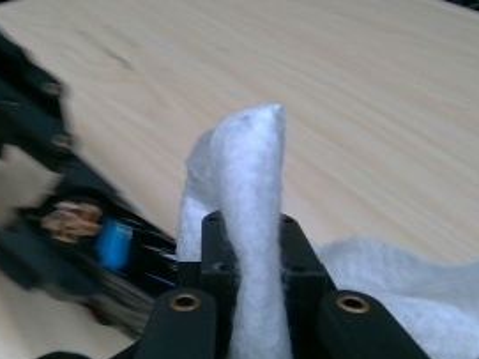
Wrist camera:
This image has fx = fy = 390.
Question: Width across the car, please. [centimeters]
Answer: About 1.2 centimetres

Question: What's the distance between the car at (x=119, y=248) and the folded white wipe at (x=250, y=177), in centimeters?
Answer: About 5.3 centimetres

